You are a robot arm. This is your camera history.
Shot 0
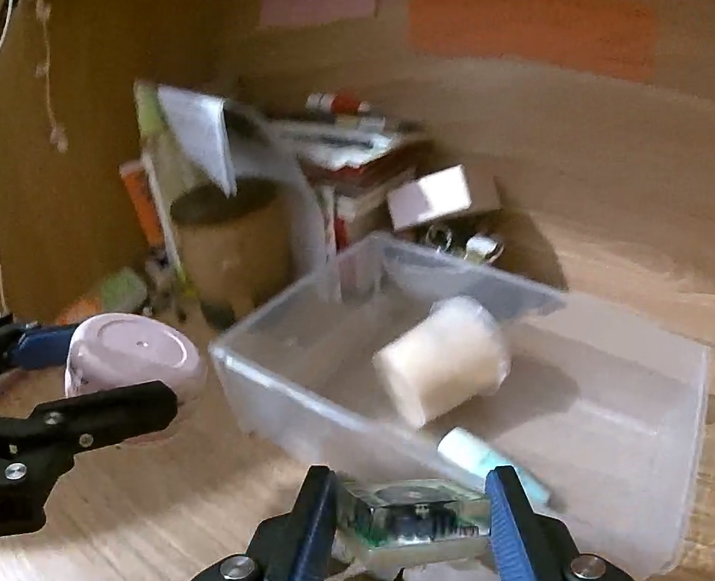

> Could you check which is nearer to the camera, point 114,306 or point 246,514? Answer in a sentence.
Point 246,514 sits closer.
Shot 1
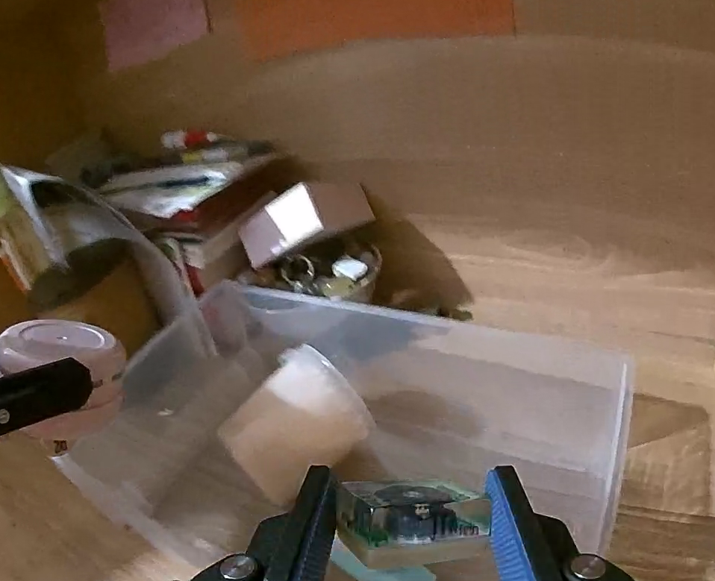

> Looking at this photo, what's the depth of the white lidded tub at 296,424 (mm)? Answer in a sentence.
It's 212 millimetres away.
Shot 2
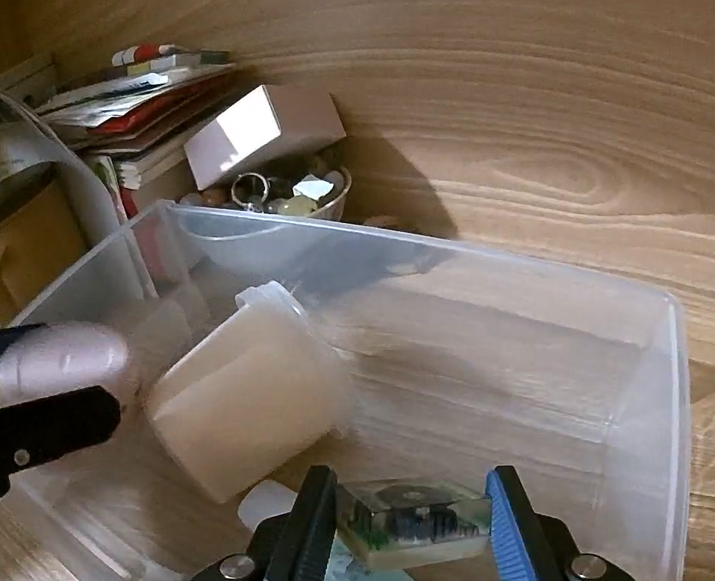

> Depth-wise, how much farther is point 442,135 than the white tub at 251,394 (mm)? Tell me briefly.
About 118 millimetres.
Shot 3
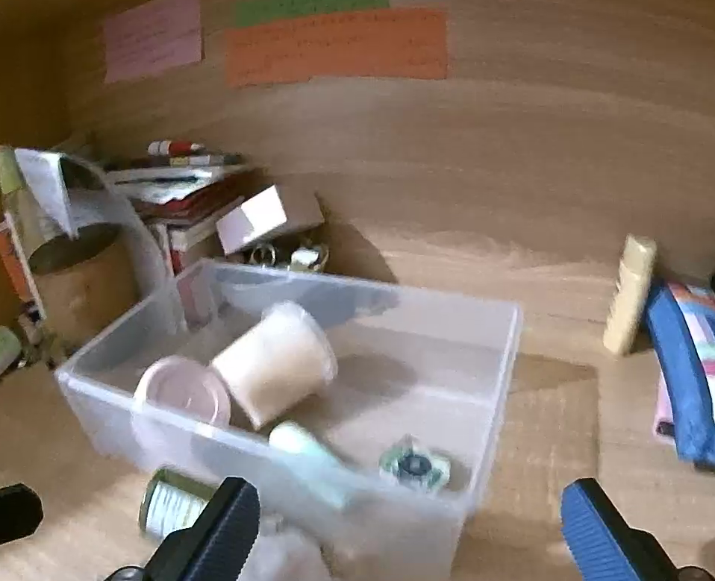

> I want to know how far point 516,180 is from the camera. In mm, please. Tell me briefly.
Roughly 369 millimetres.
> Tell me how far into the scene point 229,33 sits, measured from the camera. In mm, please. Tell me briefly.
Roughly 389 millimetres from the viewpoint.
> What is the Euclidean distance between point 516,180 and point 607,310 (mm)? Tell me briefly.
About 149 millimetres, straight-line.
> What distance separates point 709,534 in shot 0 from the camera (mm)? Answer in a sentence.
The camera is 185 millimetres from point 709,534 in shot 0.
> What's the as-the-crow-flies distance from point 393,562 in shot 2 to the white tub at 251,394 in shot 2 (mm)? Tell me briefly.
About 81 millimetres.
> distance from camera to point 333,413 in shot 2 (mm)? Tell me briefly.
Estimated at 172 millimetres.
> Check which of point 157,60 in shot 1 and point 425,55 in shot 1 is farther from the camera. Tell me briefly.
Probably point 157,60 in shot 1.
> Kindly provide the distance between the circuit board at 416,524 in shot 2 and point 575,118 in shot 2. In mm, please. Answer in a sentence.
It comes to 233 millimetres.
